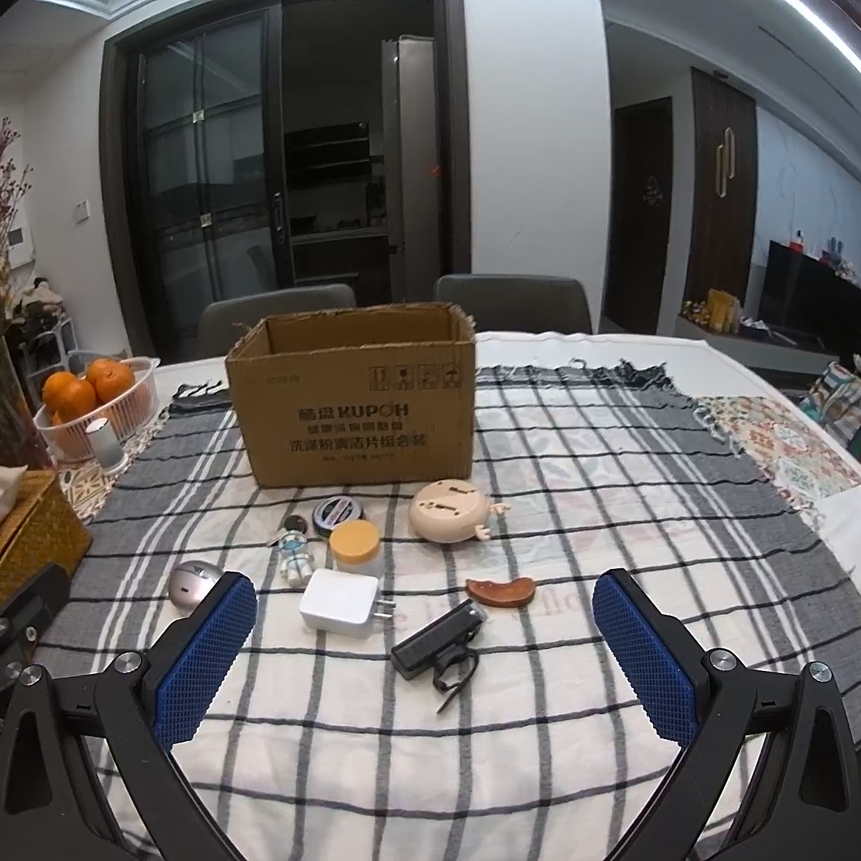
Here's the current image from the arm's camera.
Would you advise leaving a smaller empty area for the cardboard box near <355, 396> than for the beige round toy near <448, 512> on a desk?
No
If held right in front of the wrist camera, which would block more of the view, the yellow-lidded jar near <355, 542> or the cardboard box near <355, 396>?
The cardboard box
